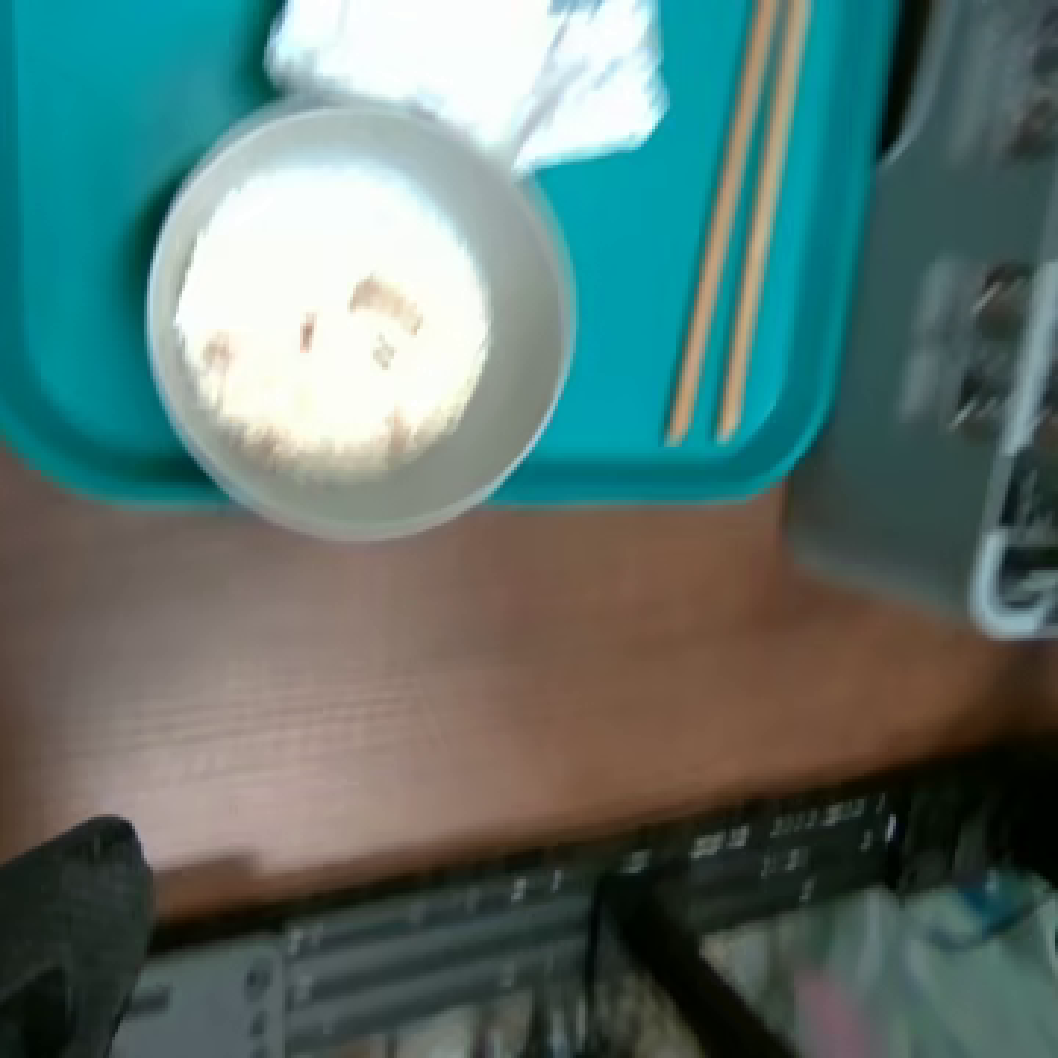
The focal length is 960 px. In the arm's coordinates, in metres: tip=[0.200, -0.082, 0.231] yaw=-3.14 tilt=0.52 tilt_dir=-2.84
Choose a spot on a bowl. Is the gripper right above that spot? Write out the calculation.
Bowl: pixel (380, 509)
Where the gripper would land: (245, 444)
Offset right in the image ≈ 0.035 m
Offset up in the image ≈ -0.020 m
Image right, in the arm's axes = (cos(yaw), sin(yaw)) = (cos(-3.14), sin(-3.14)) = (-1.000, -0.002)
Image up, in the arm's axes = (-sin(yaw), cos(yaw)) = (0.002, -1.000)
Move = offset right × image right + offset up × image up = 0.035 × (-1.000, -0.002) + (-0.020) × (0.002, -1.000) = (-0.035, 0.020) m
Target = tip + move = (0.200, -0.082) + (-0.035, 0.020) = (0.165, -0.062) m
Distance to move = √((-0.035)² + 0.020²) = 0.040 m
Lined up (within 0.02 m)? 0.040 ≥ 0.02, so no
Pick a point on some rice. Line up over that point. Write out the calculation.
Rice: pixel (333, 295)
Where the gripper would land: (245, 444)
Offset right in the image ≈ 0.031 m
Offset up in the image ≈ 0.041 m
Image right, in the arm's axes = (cos(yaw), sin(yaw)) = (cos(-3.14), sin(-3.14)) = (-1.000, -0.002)
Image up, in the arm's axes = (-sin(yaw), cos(yaw)) = (0.002, -1.000)
Move = offset right × image right + offset up × image up = 0.031 × (-1.000, -0.002) + 0.041 × (0.002, -1.000) = (-0.031, -0.041) m
Target = tip + move = (0.200, -0.082) + (-0.031, -0.041) = (0.169, -0.123) m
Distance to move = √((-0.031)² + (-0.041)²) = 0.051 m
Already lined up (within 0.02 m)? 0.051 ≥ 0.02, so no
